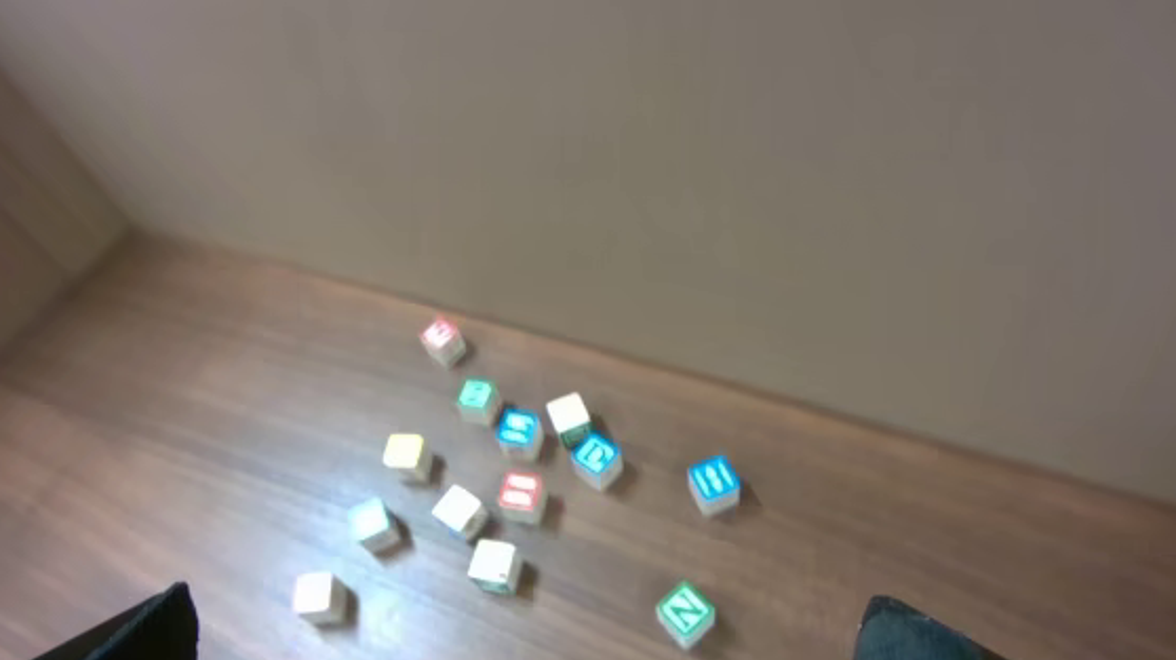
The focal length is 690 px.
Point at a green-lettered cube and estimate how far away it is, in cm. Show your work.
Pixel: (686, 612)
Edge pixels: (667, 595), (705, 634)
Size in pixels = √((705 - 667)² + (634 - 595)²) = 54 px
True size ≈ 3.6 cm
Depth = focal length · true size / size in pixels = 690 · 3.6 / 54 = 46.0 cm
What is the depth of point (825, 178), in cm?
40.0
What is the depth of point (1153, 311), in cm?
37.0
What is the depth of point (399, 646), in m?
0.53
